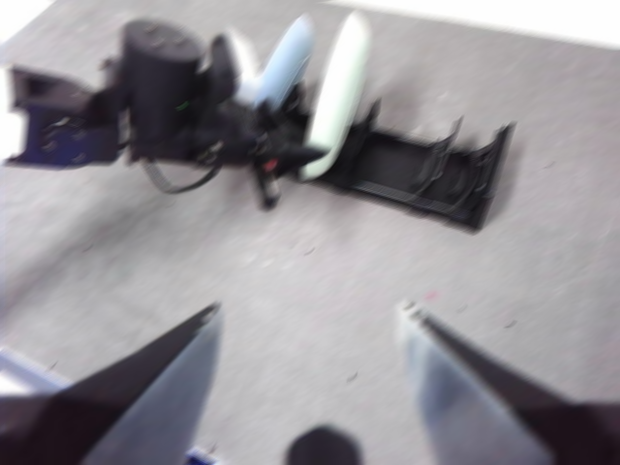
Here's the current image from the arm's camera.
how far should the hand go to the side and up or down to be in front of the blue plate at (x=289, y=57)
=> 31 millimetres left and 76 millimetres up.
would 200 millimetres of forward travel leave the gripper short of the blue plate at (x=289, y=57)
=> Yes.
